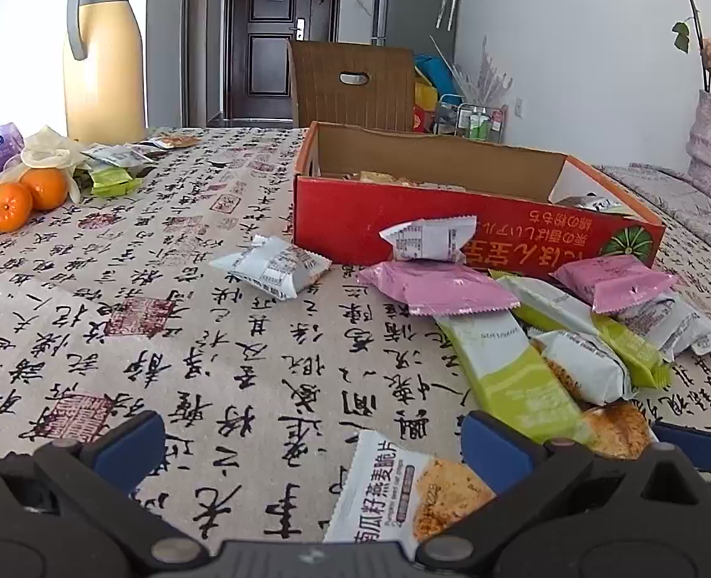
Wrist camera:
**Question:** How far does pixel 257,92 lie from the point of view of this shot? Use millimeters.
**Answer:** I'd say 4468 millimeters.

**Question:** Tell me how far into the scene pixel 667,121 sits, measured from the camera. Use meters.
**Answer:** I'd say 1.000 meters.

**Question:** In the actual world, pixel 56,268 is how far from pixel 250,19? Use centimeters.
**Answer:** Roughly 476.0 centimeters in a straight line.

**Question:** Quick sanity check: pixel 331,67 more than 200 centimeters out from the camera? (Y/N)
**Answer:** N

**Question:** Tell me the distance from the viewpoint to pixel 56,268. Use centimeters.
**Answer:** Its depth is about 31.9 centimeters.

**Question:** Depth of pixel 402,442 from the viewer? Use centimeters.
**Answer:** It's about 21.4 centimeters away.

